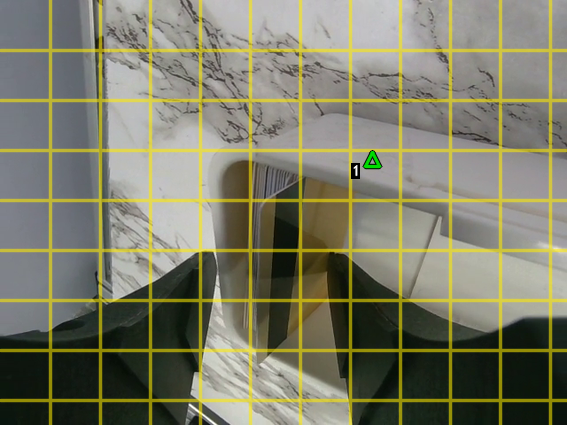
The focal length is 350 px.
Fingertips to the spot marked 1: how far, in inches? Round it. The distance separating the spot marked 1 from the fingertips is 3 inches.
